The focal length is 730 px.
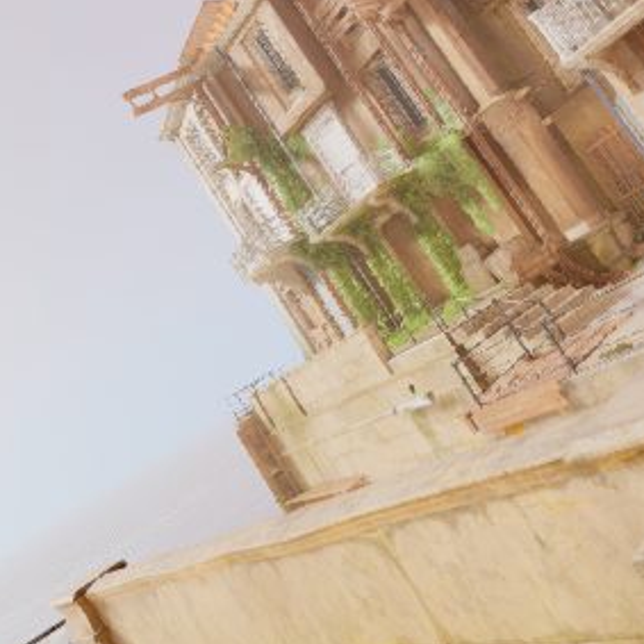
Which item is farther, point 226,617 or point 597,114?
point 597,114

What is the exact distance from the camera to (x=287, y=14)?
2445cm

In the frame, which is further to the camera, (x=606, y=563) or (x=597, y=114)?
(x=597, y=114)

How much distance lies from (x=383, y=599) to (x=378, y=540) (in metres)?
0.32

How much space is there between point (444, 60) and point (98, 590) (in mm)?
20053

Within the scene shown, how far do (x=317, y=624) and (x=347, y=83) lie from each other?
22.8m

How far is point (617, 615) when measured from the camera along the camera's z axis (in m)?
2.58

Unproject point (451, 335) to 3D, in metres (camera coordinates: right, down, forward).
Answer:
(2.93, 0.30, 18.28)

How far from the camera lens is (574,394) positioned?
12.4m

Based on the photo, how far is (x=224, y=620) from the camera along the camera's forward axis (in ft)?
14.2

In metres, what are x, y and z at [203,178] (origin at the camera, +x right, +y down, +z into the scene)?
(-5.52, -6.53, 32.44)

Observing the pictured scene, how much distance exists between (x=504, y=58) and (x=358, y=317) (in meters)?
9.75

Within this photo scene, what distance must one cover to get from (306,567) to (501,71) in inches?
856

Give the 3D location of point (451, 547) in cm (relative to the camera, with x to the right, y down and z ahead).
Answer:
(46, 86, 293)

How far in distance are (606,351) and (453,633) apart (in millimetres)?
10549

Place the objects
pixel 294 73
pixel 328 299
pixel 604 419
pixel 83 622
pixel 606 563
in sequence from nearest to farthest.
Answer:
pixel 604 419, pixel 606 563, pixel 83 622, pixel 294 73, pixel 328 299

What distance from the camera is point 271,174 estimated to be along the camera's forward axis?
27.4 meters

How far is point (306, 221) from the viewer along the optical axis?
2540cm

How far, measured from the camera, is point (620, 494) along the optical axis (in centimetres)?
240

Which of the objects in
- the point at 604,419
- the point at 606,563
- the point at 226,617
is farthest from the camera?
the point at 226,617

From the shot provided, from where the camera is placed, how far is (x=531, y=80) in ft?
74.4

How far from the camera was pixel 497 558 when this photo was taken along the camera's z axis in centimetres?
281

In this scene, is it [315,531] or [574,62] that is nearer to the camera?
[315,531]
